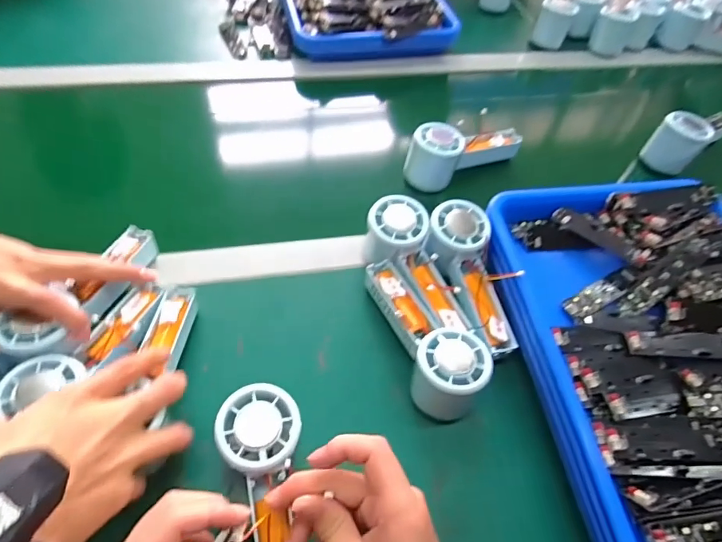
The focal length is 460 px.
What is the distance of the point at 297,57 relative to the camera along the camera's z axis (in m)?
0.69

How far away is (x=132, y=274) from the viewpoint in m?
0.39

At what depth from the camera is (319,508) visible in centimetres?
26.8

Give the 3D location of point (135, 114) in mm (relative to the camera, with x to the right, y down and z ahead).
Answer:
(-894, -616, 1799)

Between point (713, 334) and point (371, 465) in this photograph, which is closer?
point (371, 465)

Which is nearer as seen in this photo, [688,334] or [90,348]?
[90,348]

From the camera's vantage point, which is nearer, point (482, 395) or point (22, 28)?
point (482, 395)

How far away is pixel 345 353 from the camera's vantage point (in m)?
0.42

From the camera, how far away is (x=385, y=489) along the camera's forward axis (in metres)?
0.26

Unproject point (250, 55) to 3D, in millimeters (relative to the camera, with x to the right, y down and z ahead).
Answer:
(-167, -322, 687)

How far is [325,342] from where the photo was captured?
430mm

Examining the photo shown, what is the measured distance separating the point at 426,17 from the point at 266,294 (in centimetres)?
50.8

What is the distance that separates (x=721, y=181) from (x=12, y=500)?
4.374 ft

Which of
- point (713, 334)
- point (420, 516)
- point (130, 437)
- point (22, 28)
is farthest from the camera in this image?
point (22, 28)

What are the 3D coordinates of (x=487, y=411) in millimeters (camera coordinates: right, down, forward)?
(106, 118, 387)

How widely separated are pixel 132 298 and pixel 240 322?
95 millimetres

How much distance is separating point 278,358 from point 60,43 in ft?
2.29

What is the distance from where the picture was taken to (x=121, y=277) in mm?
381

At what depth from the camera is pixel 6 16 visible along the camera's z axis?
722 mm

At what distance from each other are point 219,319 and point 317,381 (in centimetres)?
10.8

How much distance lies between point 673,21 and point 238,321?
33.06 inches

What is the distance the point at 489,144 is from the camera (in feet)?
1.84

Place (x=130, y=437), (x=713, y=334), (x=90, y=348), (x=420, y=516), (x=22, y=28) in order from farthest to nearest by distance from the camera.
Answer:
(x=22, y=28), (x=713, y=334), (x=90, y=348), (x=130, y=437), (x=420, y=516)
